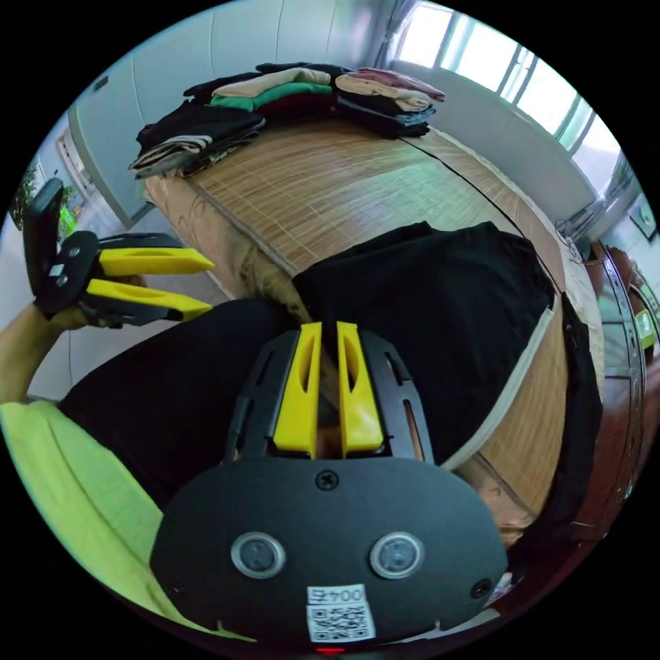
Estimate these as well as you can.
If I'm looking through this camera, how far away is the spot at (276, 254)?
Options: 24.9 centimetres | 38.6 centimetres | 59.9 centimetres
24.9 centimetres
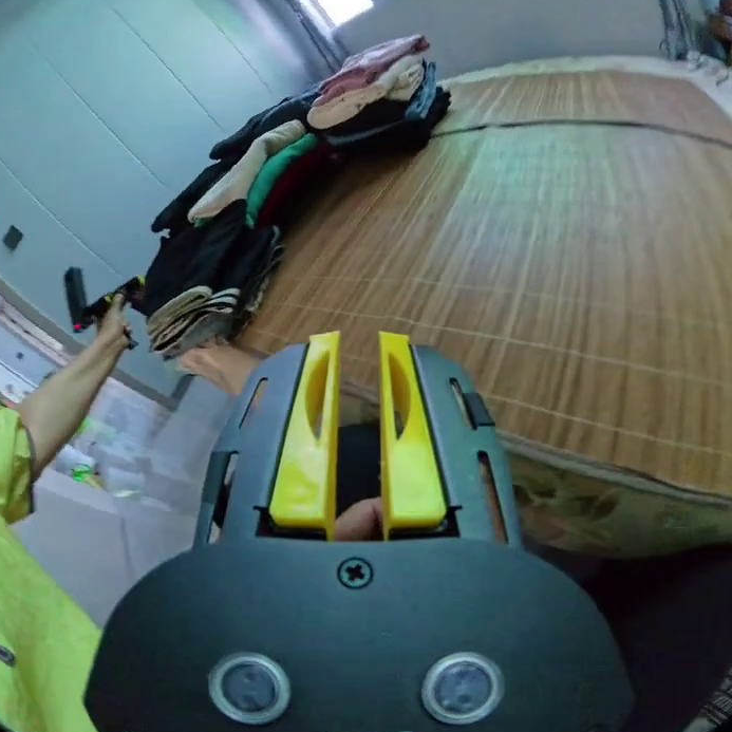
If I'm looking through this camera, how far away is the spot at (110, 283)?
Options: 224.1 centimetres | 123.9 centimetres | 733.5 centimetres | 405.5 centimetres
123.9 centimetres
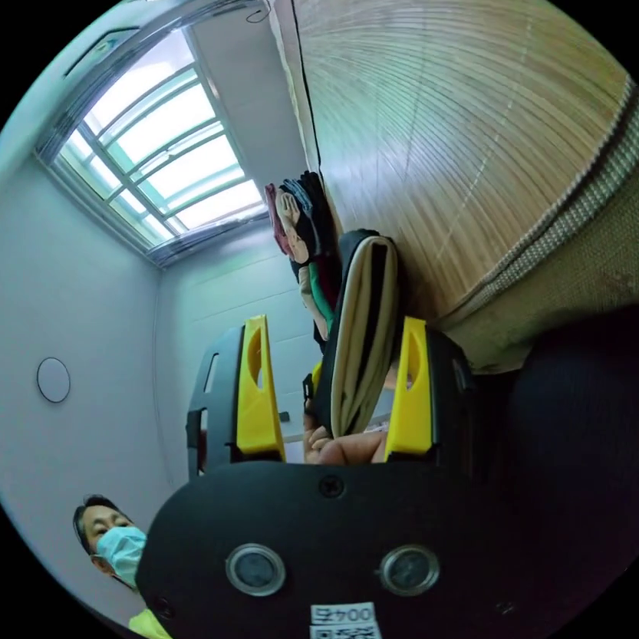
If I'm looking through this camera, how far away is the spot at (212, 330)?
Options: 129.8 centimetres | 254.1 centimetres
254.1 centimetres
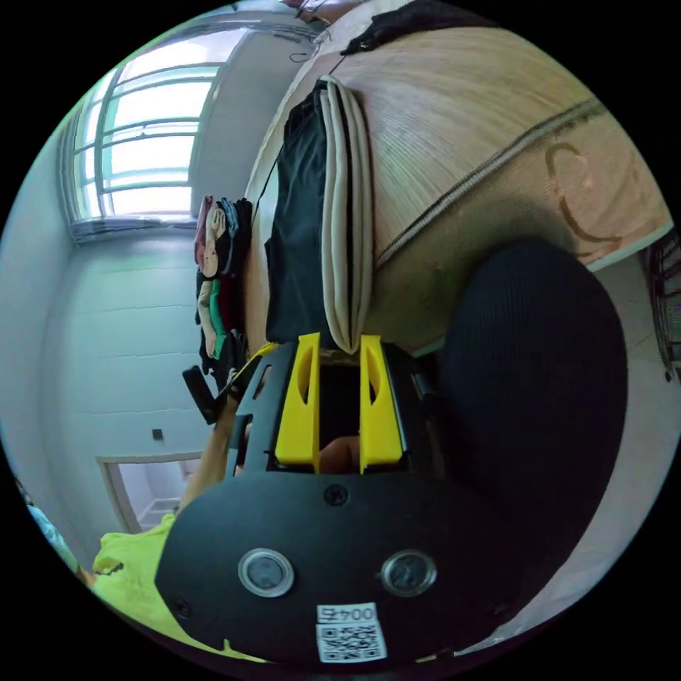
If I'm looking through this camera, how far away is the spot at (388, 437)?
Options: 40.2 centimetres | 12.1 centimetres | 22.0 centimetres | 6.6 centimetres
6.6 centimetres
